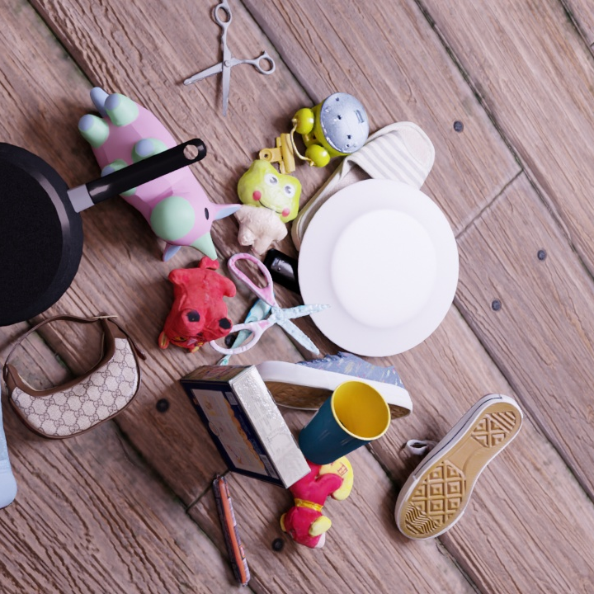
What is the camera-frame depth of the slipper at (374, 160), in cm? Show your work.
Opposite edges: (291, 226), (435, 153)
Actual span parallel to the image plane ≈ 22.4 cm
Span in pixels = √((435 - 291)² + (226 - 153)²) = 161 px
Focal length ≈ 760 px
Distance from the camera = focal length × actual span / span in pixels = 760 × 22.4 / 161 = 105.7 cm
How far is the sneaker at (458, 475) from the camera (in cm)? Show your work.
Opposite edges: (505, 395), (408, 538)
Actual span parallel to the image plane ≈ 24.3 cm
Span in pixels = √((505 - 408)² + (538 - 395)²) = 173 px
Distance from the camera = focal length × actual span / span in pixels = 760 × 24.3 / 173 = 106.8 cm
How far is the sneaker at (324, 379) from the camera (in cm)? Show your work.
Opposite edges: (261, 377), (406, 390)
Actual span parallel to the image plane ≈ 19.3 cm
Span in pixels = √((406 - 261)² + (390 - 377)²) = 146 px
Distance from the camera = focal length × actual span / span in pixels = 760 × 19.3 / 146 = 100.5 cm
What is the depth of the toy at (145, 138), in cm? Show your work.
Opposite edges: (81, 116), (218, 257)
Actual span parallel to the image plane ≈ 23.6 cm
Span in pixels = √((218 - 81)² + (257 - 116)²) = 197 px
Distance from the camera = focal length × actual span / span in pixels = 760 × 23.6 / 197 = 91.0 cm
